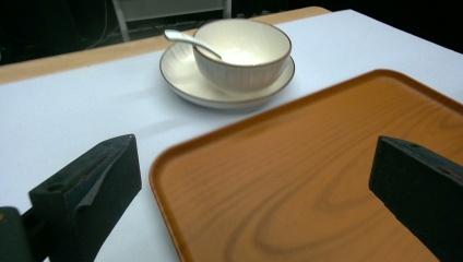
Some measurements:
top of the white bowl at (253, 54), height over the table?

7.2 cm

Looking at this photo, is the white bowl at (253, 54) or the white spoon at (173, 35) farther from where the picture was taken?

the white bowl

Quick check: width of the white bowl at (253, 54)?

10.2 cm

